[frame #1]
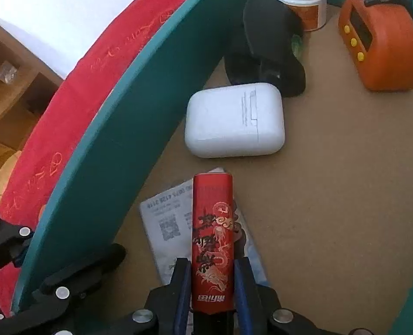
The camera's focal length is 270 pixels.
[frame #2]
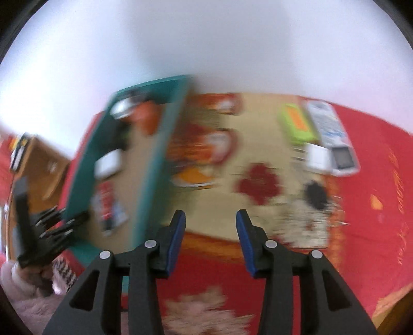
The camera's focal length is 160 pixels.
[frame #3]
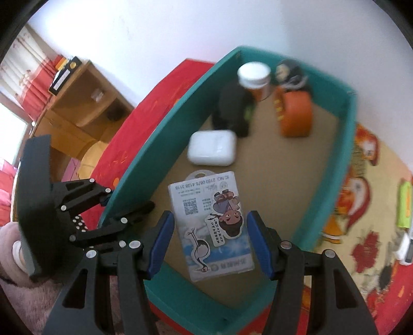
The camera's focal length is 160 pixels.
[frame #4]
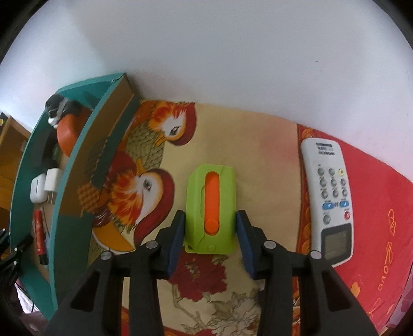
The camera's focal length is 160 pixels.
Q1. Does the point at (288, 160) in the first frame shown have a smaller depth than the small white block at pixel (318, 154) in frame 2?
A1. yep

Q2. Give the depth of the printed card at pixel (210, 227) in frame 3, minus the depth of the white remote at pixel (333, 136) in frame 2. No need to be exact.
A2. -60 mm

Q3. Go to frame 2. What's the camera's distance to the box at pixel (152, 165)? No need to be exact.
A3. 166 mm

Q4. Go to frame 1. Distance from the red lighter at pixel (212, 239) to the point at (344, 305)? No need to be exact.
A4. 79 mm

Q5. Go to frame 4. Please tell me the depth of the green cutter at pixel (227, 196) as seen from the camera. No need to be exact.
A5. 112 mm

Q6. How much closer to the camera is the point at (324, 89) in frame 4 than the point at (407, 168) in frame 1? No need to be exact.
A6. 20 mm

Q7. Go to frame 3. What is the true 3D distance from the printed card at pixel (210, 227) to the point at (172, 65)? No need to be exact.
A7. 393 mm

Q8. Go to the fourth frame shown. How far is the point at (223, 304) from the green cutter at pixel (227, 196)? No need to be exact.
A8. 97 mm

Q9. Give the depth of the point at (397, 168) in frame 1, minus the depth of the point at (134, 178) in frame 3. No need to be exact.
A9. -36 mm

